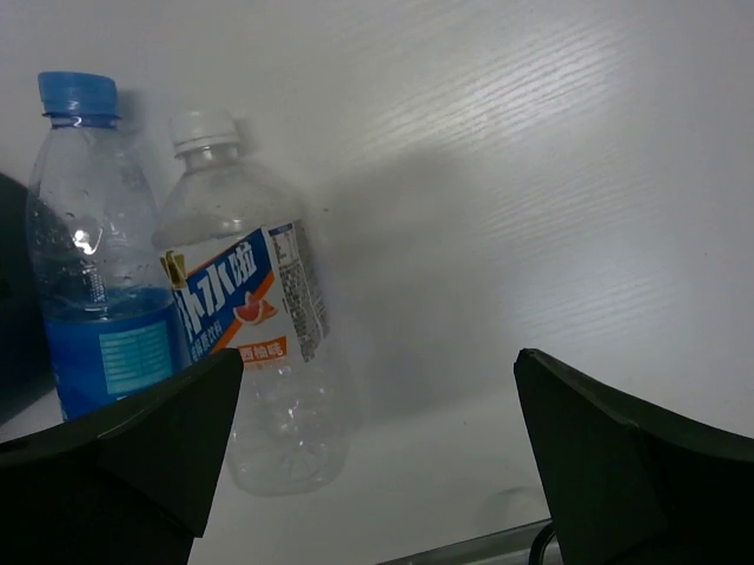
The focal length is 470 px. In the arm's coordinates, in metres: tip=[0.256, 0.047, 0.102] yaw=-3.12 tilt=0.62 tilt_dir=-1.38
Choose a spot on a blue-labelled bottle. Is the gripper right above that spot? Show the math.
Blue-labelled bottle: pixel (116, 340)
Spot straight below the gripper: (404, 273)
Gap right in the picture ≈ -0.140 m
Gap up in the picture ≈ -0.023 m
Picture right, in the arm's axes = (cos(yaw), sin(yaw)) = (cos(-3.12), sin(-3.12)) = (-1.000, -0.022)
Picture up, in the arm's axes = (-sin(yaw), cos(yaw)) = (0.022, -1.000)
Move = gap right × picture right + gap up × picture up = -0.140 × (-1.000, -0.022) + (-0.023) × (0.022, -1.000) = (0.139, 0.026) m
Goal = tip + move = (0.256, 0.047) + (0.139, 0.026) = (0.395, 0.073) m
Distance to move = √(0.139² + 0.026²) = 0.141 m
Lined up (within 0.02 m)? 0.141 ≥ 0.02, so no
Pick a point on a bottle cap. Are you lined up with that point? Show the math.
Bottle cap: pixel (200, 128)
Spot straight below the gripper: (404, 273)
Gap right in the picture ≈ -0.089 m
Gap up in the picture ≈ 0.077 m
Picture right, in the arm's axes = (cos(yaw), sin(yaw)) = (cos(-3.12), sin(-3.12)) = (-1.000, -0.022)
Picture up, in the arm's axes = (-sin(yaw), cos(yaw)) = (0.022, -1.000)
Move = gap right × picture right + gap up × picture up = -0.089 × (-1.000, -0.022) + 0.077 × (0.022, -1.000) = (0.091, -0.075) m
Goal = tip + move = (0.256, 0.047) + (0.091, -0.075) = (0.347, -0.028) m
Distance to move = √(0.091² + (-0.075)²) = 0.118 m
Lined up (within 0.02 m)? 0.118 ≥ 0.02, so no
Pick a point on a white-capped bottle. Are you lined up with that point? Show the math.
White-capped bottle: pixel (231, 241)
Spot straight below the gripper: (404, 273)
Gap right in the picture ≈ -0.071 m
Gap up in the picture ≈ 0.028 m
Picture right, in the arm's axes = (cos(yaw), sin(yaw)) = (cos(-3.12), sin(-3.12)) = (-1.000, -0.022)
Picture up, in the arm's axes = (-sin(yaw), cos(yaw)) = (0.022, -1.000)
Move = gap right × picture right + gap up × picture up = -0.071 × (-1.000, -0.022) + 0.028 × (0.022, -1.000) = (0.072, -0.026) m
Goal = tip + move = (0.256, 0.047) + (0.072, -0.026) = (0.328, 0.021) m
Distance to move = √(0.072² + (-0.026)²) = 0.077 m
Lined up (within 0.02 m)? 0.077 ≥ 0.02, so no
